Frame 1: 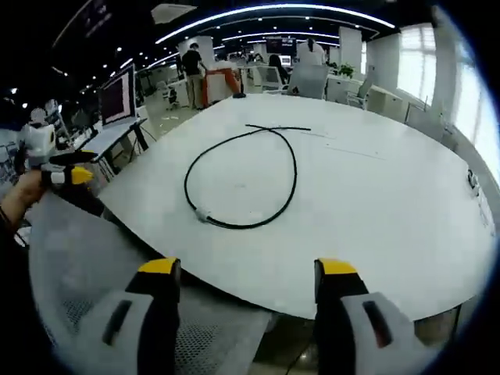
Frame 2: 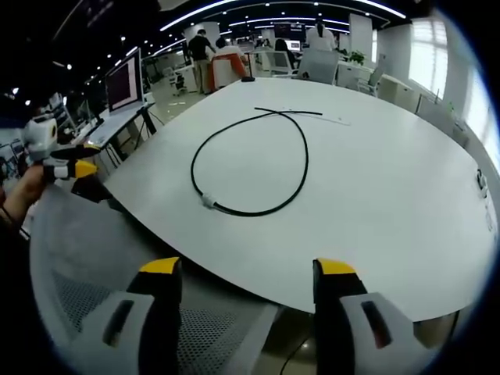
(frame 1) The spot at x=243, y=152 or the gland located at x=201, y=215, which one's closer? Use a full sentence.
Out of the gland located at x=201, y=215 and the spot at x=243, y=152, closest to the camera is the gland located at x=201, y=215.
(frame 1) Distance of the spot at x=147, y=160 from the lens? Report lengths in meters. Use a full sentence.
Seen from the camera, the spot at x=147, y=160 lies at a depth of 0.548 meters.
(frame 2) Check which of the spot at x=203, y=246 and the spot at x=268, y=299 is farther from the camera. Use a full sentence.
Looking at the spot at x=203, y=246 and the spot at x=268, y=299, the one further back is the spot at x=203, y=246.
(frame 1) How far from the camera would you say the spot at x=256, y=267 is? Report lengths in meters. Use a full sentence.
The depth of the spot at x=256, y=267 is 0.247 meters.
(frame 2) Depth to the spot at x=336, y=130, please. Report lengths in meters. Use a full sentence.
Relative to the camera, the spot at x=336, y=130 sits at a depth of 0.459 meters.
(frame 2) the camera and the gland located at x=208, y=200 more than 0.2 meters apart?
Yes
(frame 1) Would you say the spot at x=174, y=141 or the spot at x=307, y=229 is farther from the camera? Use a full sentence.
Of the spot at x=174, y=141 and the spot at x=307, y=229, the more distant from the viewpoint is the spot at x=174, y=141.
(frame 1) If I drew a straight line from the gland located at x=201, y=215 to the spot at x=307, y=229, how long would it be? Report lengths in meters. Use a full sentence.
The spot at x=307, y=229 lies at a distance from the gland located at x=201, y=215 of about 0.209 meters.
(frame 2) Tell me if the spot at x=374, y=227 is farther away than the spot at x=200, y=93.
No
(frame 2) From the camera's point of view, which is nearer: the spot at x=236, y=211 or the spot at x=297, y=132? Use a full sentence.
From the camera's viewpoint, the closer of the spot at x=236, y=211 and the spot at x=297, y=132 is the spot at x=236, y=211.
